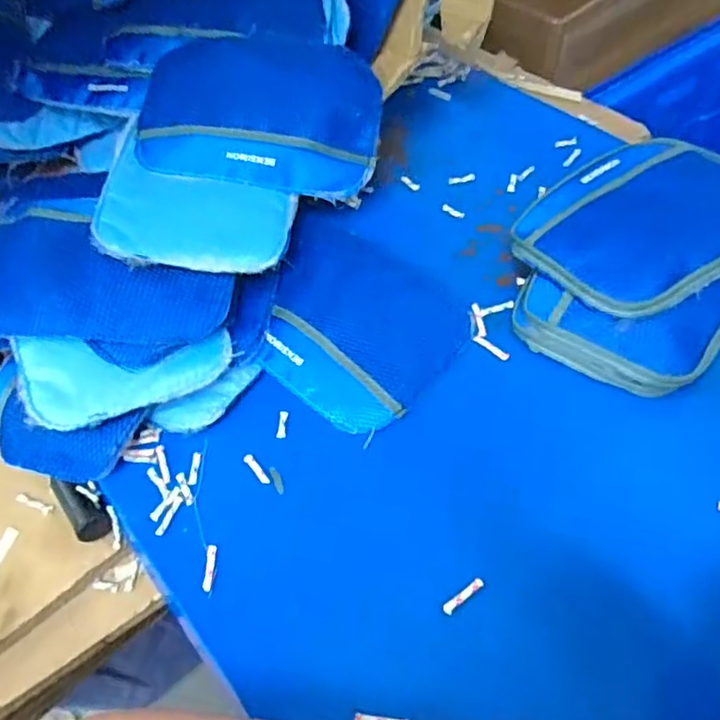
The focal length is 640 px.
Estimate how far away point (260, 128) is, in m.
0.537
